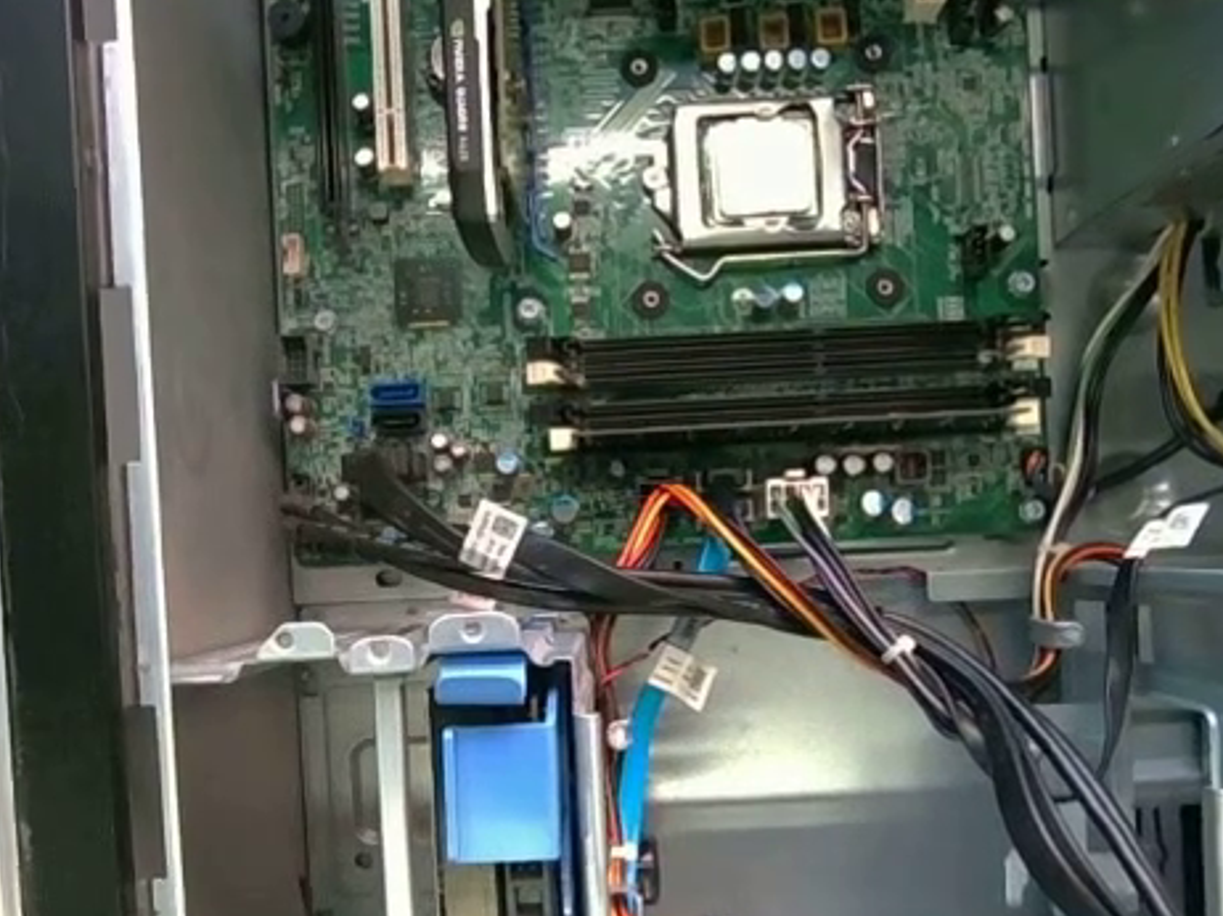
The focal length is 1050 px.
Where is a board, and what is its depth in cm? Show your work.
Location: (382, 292)
Endpoints: (276, 243), (1036, 243)
Span in pixels = 1036 - 276 = 760 px
Actual span ≈ 24.3 cm
Distance from the camera = focal length × actual span / span in pixels = 1050 × 24.3 / 760 = 33.6 cm
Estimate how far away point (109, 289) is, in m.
0.186
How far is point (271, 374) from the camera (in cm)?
33.1
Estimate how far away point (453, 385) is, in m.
0.337
